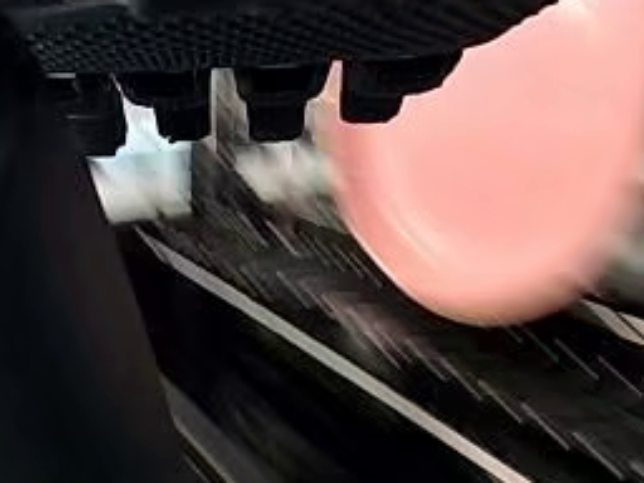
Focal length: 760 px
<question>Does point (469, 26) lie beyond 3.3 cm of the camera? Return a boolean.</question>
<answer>True</answer>
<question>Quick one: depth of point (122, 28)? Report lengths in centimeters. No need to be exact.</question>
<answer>Around 7 cm.</answer>
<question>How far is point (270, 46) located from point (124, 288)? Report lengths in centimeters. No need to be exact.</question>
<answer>Around 3 cm.</answer>
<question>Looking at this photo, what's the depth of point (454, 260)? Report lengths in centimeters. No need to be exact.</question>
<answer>Around 42 cm.</answer>
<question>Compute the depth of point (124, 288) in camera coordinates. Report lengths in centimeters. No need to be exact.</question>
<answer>Around 7 cm.</answer>
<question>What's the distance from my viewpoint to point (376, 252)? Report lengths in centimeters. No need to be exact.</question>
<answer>Around 45 cm.</answer>
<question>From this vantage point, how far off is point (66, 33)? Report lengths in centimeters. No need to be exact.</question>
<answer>Around 7 cm.</answer>
